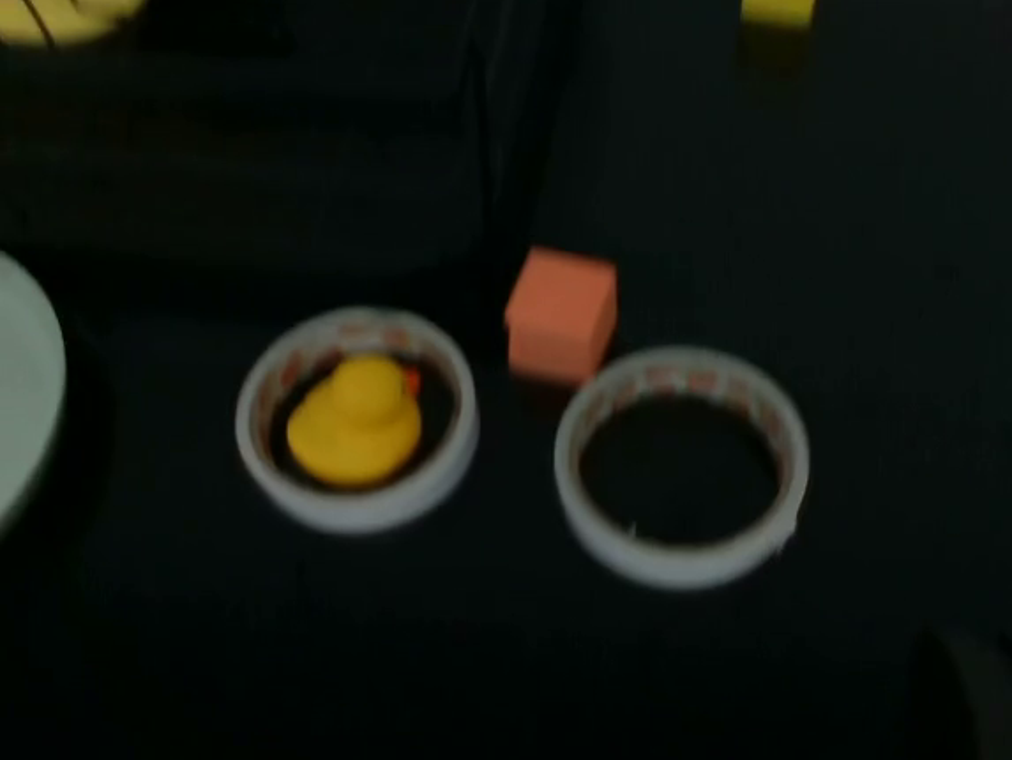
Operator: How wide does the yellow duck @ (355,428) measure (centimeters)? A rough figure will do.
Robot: Probably around 5 centimeters.
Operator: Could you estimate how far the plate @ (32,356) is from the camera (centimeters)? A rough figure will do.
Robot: About 45 centimeters.
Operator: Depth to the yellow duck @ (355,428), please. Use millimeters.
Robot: Estimated at 408 millimeters.
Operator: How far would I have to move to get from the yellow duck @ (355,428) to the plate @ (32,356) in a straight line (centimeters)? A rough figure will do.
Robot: Around 15 centimeters.
